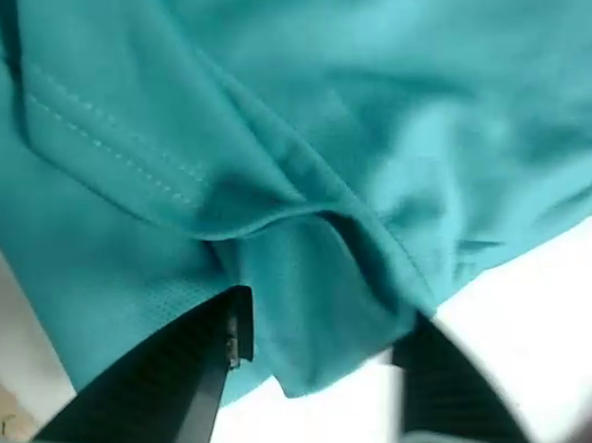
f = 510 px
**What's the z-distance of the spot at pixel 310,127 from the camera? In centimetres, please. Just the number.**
13.6

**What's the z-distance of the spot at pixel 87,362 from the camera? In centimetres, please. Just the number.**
13.5

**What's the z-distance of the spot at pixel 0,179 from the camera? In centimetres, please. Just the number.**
12.1

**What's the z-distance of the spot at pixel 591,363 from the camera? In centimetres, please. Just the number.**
19.0

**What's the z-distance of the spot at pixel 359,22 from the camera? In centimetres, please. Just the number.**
13.1

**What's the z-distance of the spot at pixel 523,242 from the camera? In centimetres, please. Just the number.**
16.0

